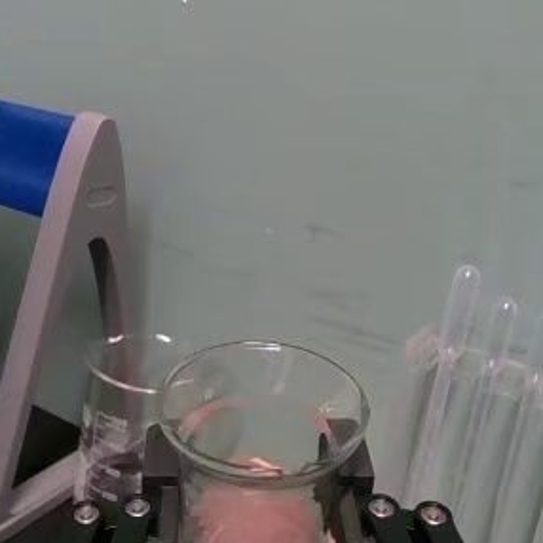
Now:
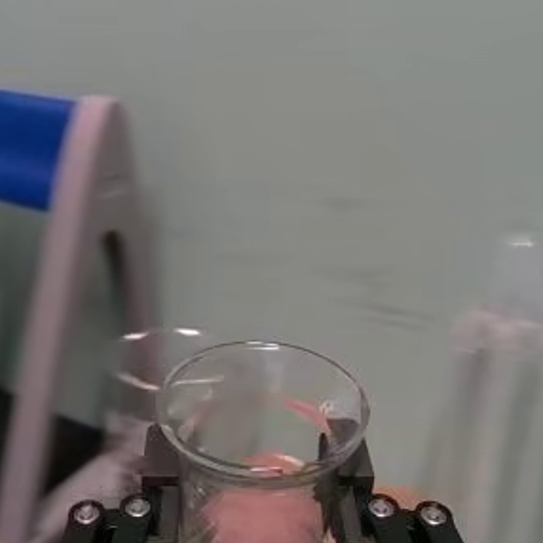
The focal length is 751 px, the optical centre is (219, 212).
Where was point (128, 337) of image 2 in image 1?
[111, 339]
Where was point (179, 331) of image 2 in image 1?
[158, 337]
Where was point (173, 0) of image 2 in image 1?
[171, 30]
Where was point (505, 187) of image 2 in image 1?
[461, 221]
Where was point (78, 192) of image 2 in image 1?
[68, 201]
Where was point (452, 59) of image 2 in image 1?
[419, 101]
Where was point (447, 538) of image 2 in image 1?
on the gripper
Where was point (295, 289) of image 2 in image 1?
[266, 305]
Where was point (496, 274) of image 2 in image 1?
[449, 302]
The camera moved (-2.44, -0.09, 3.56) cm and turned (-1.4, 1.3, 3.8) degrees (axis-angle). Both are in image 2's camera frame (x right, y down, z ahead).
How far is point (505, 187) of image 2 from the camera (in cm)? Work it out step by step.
In image 1: (461, 221)
Lens distortion: small
Corrected for the turn = (461, 221) rotated by (1.4, -1.3, -3.8) degrees = (442, 187)
Disparity in x = 442 - 505 = -63 px
Pixels from centre = 442 - 219 = 223 px
Depth = (focal length × move right - pixels from centre × move ahead) / disparity = (751 × (-2.44) - 223 × 3.56) / (-63) = (-1832.44 - 793.88) / (-63) = -2626.32 / (-63) = 41.7 cm
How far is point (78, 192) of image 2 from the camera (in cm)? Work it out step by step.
In image 1: (68, 201)
Lens distortion: small
Corrected for the turn = (68, 201) rotated by (1.4, -1.3, -3.8) degrees = (49, 193)
Disparity in x = 49 - 78 = -29 px
Pixels from centre = 49 - 219 = -170 px
Depth = (focal length × move right - pixels from centre × move ahead) / disparity = (751 × (-2.44) - (-170) × 3.56) / (-29) = (-1832.44 - (-605.2)) / (-29) = -1227.24 / (-29) = 42.3 cm
